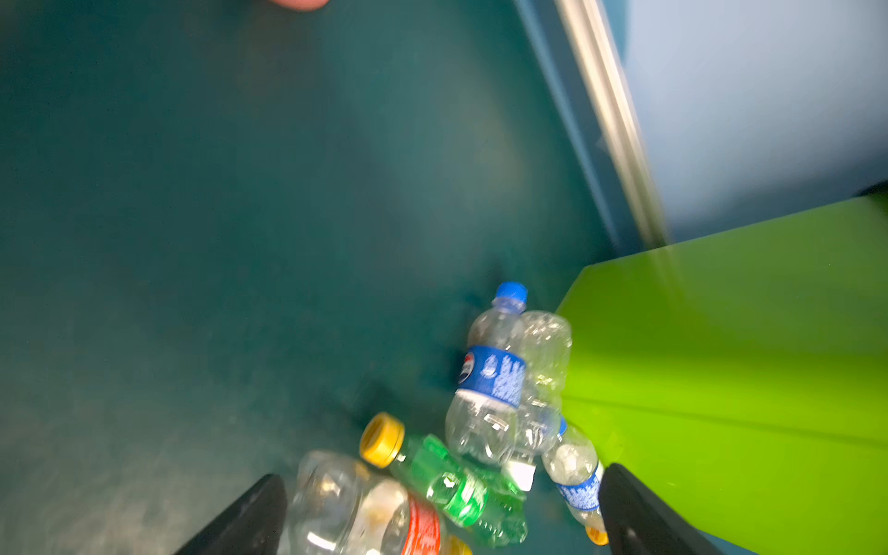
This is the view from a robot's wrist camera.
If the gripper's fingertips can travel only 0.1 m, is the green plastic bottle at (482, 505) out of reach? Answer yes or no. yes
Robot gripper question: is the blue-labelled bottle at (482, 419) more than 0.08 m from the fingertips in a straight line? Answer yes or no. yes
